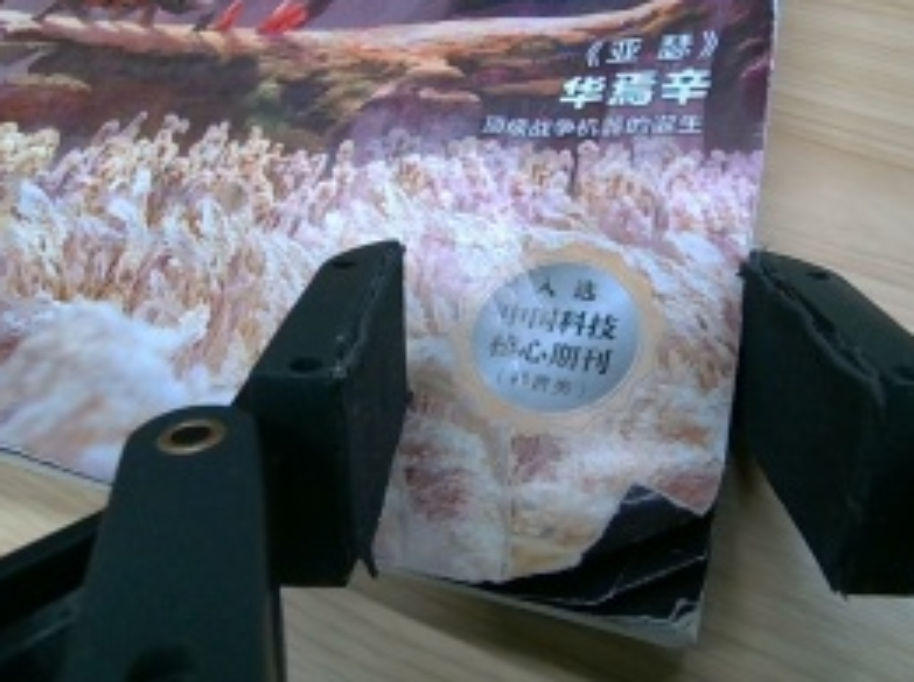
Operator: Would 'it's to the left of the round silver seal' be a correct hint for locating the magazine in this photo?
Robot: Yes.
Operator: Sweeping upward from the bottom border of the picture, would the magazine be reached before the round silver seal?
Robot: No.
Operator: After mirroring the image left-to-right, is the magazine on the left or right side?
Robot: Right.
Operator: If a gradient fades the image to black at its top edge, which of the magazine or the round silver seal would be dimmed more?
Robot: The magazine.
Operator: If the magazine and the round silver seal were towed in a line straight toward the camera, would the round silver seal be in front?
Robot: Yes.
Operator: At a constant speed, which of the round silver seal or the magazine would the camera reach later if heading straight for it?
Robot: The magazine.
